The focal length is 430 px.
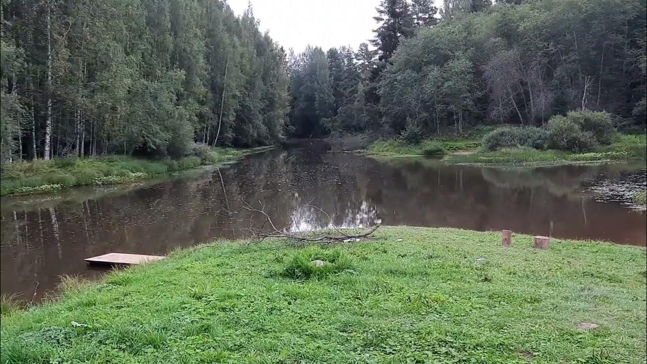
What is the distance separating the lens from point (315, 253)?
650 cm

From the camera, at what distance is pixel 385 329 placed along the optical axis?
12.8 feet

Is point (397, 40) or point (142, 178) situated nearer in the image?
point (142, 178)

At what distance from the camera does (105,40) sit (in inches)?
447

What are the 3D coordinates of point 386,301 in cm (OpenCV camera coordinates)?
(70, 131, 471)

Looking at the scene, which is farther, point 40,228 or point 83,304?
point 40,228

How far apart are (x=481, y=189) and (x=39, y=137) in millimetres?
14858

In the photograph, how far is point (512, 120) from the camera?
34.7 feet

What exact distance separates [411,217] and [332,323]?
10.0 m

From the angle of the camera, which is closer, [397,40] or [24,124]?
[24,124]

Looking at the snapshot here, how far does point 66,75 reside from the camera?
3848 mm

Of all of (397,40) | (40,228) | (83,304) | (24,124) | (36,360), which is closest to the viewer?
(24,124)

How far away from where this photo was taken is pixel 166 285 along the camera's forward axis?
5.77 metres

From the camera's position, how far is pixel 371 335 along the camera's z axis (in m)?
3.79

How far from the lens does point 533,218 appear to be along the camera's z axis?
1035cm

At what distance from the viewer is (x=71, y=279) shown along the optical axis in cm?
693

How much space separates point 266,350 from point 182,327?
975mm

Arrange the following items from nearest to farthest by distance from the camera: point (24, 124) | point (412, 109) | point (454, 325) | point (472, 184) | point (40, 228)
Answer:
point (24, 124)
point (454, 325)
point (40, 228)
point (472, 184)
point (412, 109)

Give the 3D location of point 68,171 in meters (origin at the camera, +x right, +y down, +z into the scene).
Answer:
(-4.19, -0.18, 7.08)

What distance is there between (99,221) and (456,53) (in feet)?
100

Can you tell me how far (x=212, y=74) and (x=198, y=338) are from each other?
36.3m

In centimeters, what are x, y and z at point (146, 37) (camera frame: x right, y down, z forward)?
(-1102, -900, 2678)

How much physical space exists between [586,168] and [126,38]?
23862 millimetres
